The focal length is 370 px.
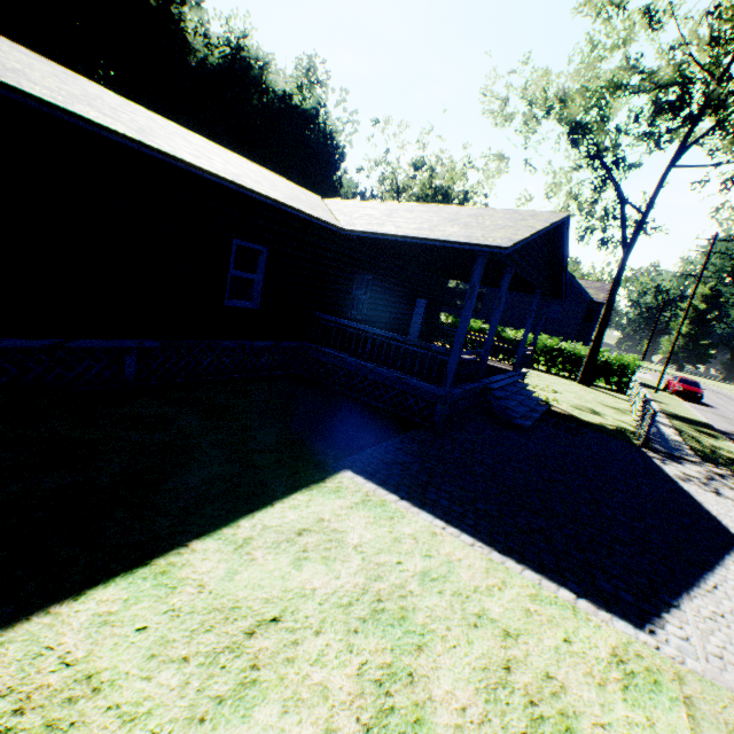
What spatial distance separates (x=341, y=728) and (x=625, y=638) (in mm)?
3301

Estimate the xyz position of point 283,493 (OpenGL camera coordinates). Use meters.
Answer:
(-1.19, -1.81, -5.23)

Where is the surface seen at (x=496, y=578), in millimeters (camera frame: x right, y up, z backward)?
(1566, -2568, -4453)

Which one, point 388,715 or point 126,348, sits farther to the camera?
point 126,348

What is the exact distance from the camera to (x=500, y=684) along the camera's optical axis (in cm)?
318

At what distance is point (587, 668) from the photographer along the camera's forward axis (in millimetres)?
3514

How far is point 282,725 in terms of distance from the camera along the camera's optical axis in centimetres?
255

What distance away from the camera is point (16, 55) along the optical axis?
693 cm

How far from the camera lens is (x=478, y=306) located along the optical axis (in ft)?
140

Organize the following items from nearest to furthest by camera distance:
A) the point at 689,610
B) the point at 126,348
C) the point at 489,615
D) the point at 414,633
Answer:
the point at 414,633 < the point at 489,615 < the point at 689,610 < the point at 126,348

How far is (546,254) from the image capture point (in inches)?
529

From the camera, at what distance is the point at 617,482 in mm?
8430

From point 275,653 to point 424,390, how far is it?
694 cm

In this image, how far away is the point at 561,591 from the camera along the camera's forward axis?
447cm

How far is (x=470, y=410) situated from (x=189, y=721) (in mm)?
10013

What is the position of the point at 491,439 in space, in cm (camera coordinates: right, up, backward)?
(321, -188, -947)

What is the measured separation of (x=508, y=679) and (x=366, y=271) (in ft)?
38.8

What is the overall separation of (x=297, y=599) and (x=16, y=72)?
794 cm

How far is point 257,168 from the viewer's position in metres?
13.4

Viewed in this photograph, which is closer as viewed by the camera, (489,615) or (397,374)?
(489,615)

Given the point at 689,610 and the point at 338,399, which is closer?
the point at 689,610

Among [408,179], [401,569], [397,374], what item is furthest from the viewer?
[408,179]

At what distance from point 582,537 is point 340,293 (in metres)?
9.43
